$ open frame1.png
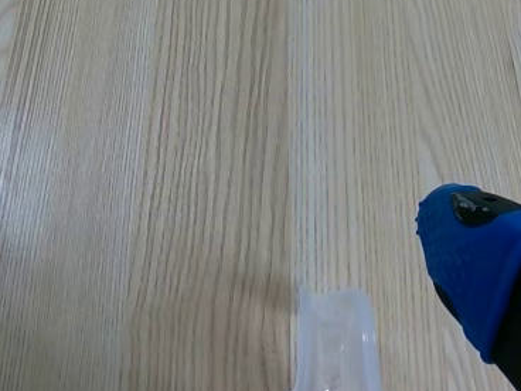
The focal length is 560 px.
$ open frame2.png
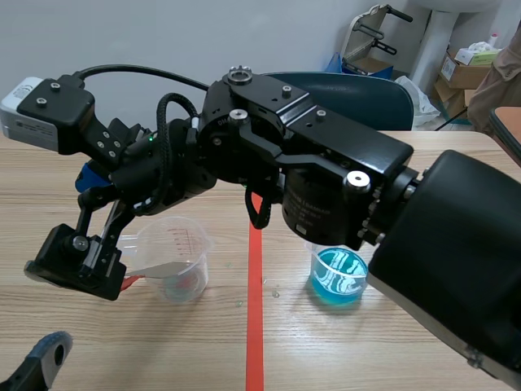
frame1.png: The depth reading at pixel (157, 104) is 33.1 centimeters.
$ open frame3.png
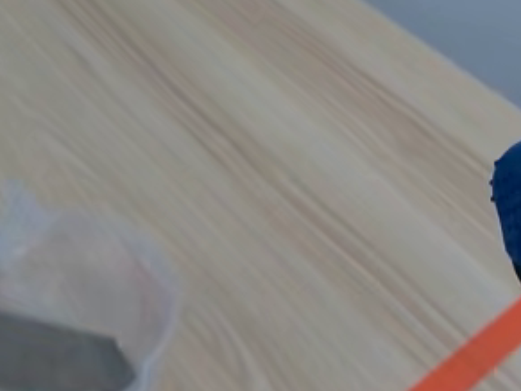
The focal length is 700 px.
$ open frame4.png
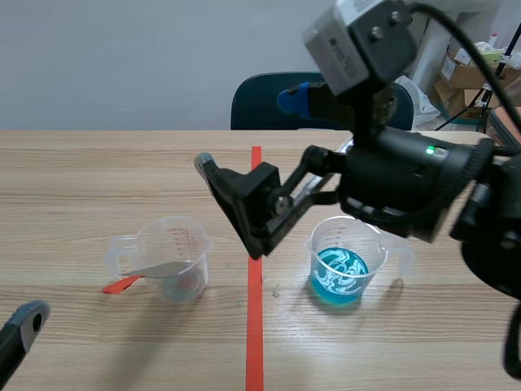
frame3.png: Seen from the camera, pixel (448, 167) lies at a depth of 49.4 centimeters.
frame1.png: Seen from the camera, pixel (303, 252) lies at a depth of 29.9 centimeters.
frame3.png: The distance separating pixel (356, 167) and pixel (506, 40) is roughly 61.5 centimeters.
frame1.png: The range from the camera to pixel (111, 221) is 30.0 centimeters.
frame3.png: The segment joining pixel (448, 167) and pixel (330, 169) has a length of 8.6 centimeters.
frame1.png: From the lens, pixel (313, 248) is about 30.0 centimeters away.
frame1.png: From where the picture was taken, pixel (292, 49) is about 35.2 centimeters away.
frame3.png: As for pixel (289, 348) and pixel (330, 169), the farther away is pixel (330, 169).
